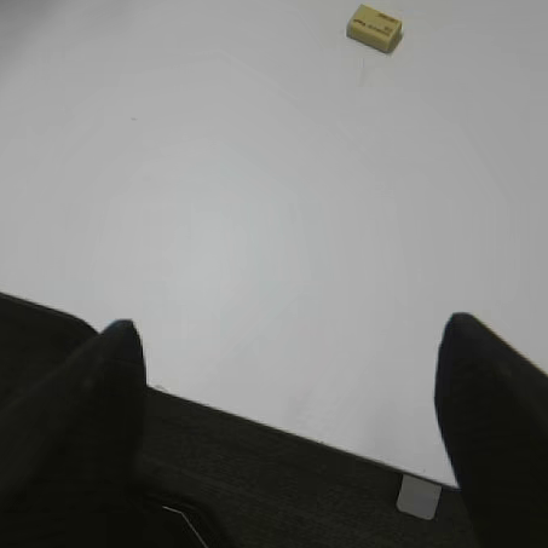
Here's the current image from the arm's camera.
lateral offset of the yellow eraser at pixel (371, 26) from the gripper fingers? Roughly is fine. right by 58 millimetres
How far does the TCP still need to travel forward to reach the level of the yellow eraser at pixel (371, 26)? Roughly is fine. about 318 millimetres
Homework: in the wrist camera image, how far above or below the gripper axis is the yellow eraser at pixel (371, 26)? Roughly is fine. up by 38 millimetres
